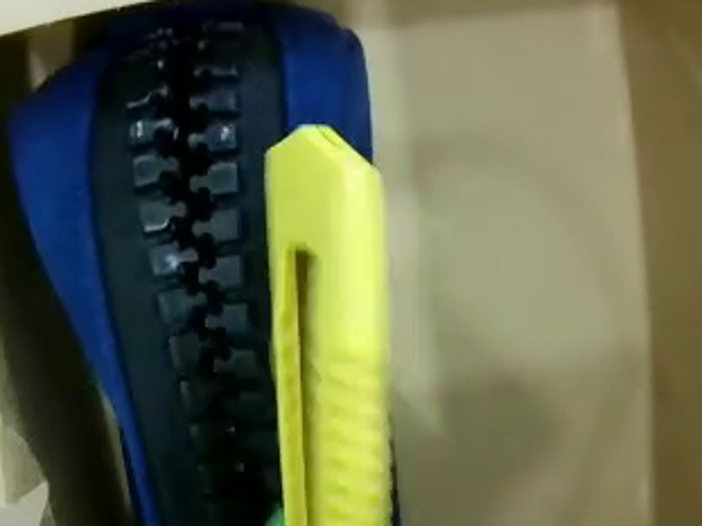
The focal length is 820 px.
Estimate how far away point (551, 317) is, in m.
0.250
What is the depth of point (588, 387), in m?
0.257
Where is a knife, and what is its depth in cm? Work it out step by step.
Location: (330, 430)
Edge pixels: (280, 470), (389, 465)
Span in the image = sqrt((389 - 280)^2 + (470 - 465)^2) = 109 px
Real span: about 1.5 cm
Depth = focal length * real span / span in the image = 820 * 1.5 / 109 = 11.3 cm
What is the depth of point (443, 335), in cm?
24.6
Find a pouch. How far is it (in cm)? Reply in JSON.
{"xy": [71, 202], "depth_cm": 14.9}
